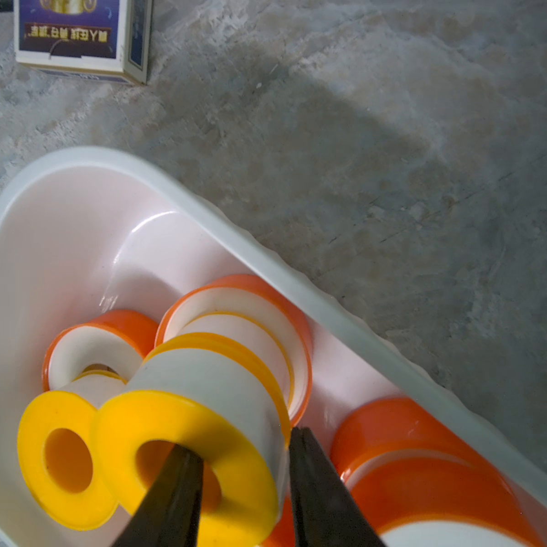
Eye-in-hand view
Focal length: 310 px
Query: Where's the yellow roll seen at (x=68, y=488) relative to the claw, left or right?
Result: Left.
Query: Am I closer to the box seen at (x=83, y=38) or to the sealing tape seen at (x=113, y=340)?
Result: The sealing tape.
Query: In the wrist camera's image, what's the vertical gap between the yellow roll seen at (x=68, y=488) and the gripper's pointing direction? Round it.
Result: Down: 5cm.
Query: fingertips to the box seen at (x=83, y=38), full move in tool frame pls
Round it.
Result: Left: 7cm, up: 11cm and forward: 10cm.
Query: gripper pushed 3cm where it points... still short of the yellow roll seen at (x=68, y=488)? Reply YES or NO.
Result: NO.
